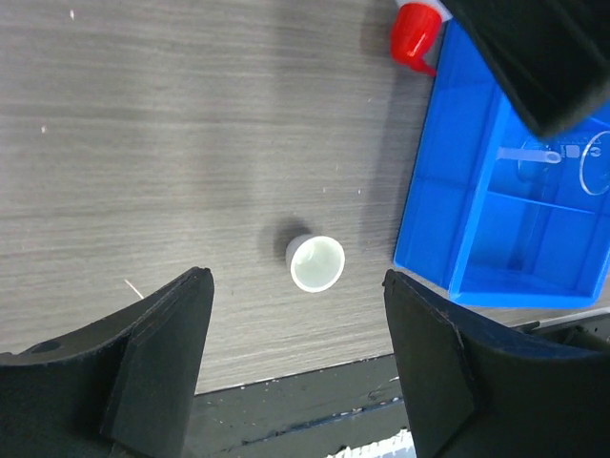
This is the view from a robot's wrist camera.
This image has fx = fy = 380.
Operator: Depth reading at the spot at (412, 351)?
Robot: 4.4 inches
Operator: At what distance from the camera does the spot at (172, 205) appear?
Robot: 10.9 inches
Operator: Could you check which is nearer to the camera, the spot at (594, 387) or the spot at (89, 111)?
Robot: The spot at (594, 387)
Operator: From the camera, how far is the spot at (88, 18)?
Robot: 9.2 inches
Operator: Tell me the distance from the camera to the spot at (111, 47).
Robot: 9.5 inches
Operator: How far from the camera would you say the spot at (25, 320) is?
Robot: 10.2 inches
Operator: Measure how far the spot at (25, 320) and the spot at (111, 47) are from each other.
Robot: 7.7 inches
